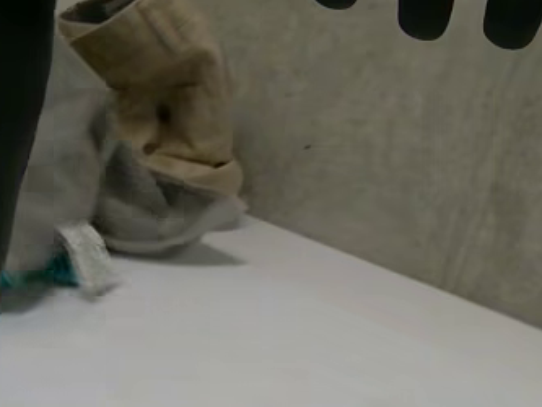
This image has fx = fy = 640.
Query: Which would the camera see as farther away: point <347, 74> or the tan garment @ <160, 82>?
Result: Point <347, 74>.
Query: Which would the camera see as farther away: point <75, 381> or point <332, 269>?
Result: Point <332, 269>.
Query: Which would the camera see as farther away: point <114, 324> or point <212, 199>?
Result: Point <212, 199>.
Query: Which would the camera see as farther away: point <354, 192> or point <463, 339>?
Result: Point <354, 192>.
